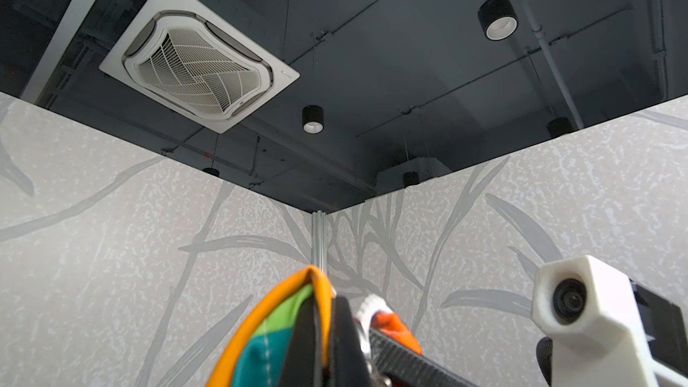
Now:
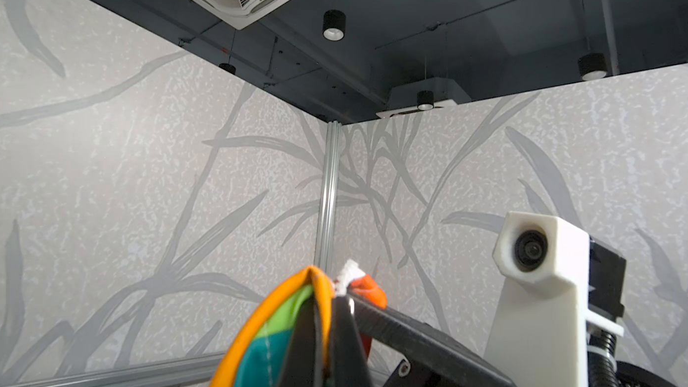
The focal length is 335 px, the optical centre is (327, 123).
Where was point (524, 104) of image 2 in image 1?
[498, 169]
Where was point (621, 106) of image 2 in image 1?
[585, 159]
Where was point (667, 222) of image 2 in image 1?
[663, 271]
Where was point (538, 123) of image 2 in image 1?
[514, 187]
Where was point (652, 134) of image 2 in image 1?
[621, 183]
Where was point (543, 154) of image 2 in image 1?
[526, 217]
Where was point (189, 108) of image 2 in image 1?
[165, 213]
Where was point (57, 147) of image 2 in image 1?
[16, 272]
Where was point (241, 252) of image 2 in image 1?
hidden
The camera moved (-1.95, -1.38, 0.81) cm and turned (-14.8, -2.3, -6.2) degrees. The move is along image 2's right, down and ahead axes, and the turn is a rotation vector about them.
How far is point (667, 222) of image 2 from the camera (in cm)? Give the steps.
Same point in image 1: (663, 271)
Lens distortion: small, but non-square pixels can throw off triangulation
Depth by eye ≈ 52.2 cm
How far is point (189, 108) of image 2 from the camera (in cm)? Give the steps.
Same point in image 1: (165, 213)
Lens distortion: small
Without the rotation = (165, 213) rotated by (14.8, 2.3, 6.2) degrees = (182, 107)
Shift in x = 182 - 189 = -7 px, too small to triangulate
Depth by eye ≈ 69.8 cm
